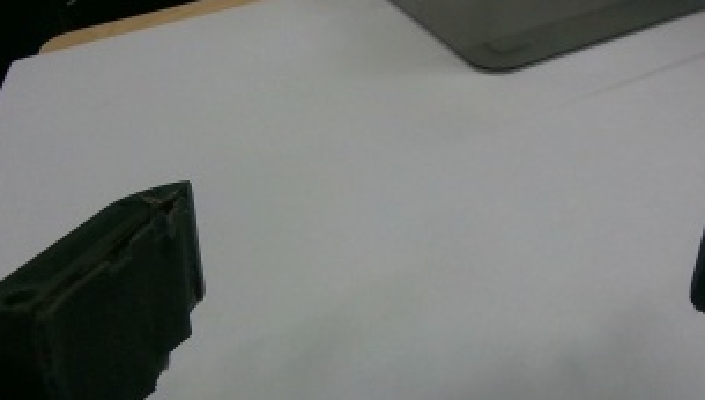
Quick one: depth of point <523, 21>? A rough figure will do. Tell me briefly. The depth of point <523, 21> is 10 inches.
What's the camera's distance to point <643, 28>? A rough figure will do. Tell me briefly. The estimated depth of point <643, 28> from the camera is 11 inches.
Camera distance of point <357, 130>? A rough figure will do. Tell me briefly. From the viewpoint of this photo, point <357, 130> is 10 inches away.
